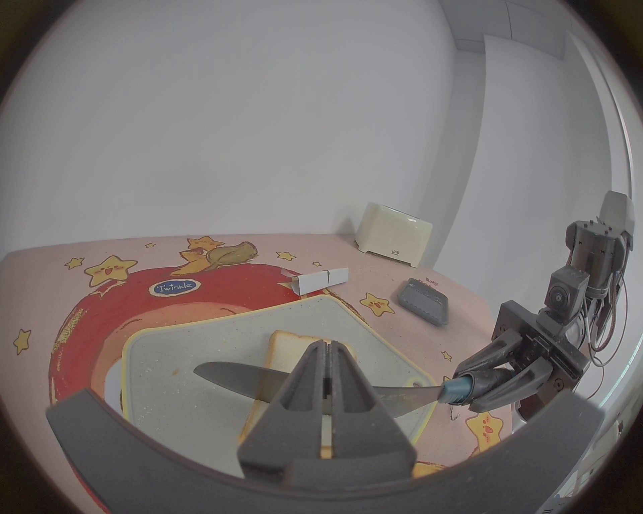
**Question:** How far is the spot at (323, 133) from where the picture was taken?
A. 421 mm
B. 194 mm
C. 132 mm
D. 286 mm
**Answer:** A

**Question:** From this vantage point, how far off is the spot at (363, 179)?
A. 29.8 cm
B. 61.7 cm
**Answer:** B

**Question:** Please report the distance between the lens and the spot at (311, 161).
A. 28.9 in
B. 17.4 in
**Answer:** B

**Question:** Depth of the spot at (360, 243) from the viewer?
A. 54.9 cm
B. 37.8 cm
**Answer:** A

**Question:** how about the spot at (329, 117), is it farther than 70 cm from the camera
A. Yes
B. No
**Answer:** B

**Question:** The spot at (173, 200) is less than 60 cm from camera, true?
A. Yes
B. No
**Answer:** A

